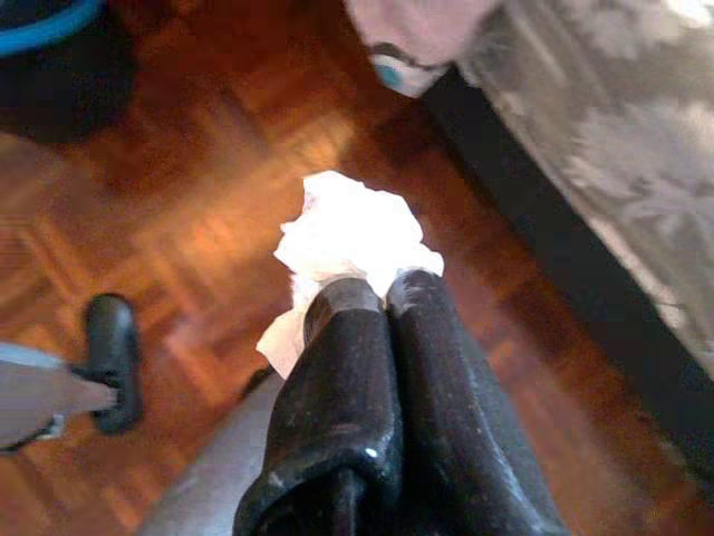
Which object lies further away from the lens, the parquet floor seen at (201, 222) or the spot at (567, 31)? the parquet floor seen at (201, 222)
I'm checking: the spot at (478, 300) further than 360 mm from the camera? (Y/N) Y
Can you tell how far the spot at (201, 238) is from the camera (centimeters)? 67.8 cm
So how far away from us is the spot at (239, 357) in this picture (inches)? 27.0 in
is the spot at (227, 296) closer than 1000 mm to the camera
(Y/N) Y
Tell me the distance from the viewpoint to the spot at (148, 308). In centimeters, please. 67.3 cm
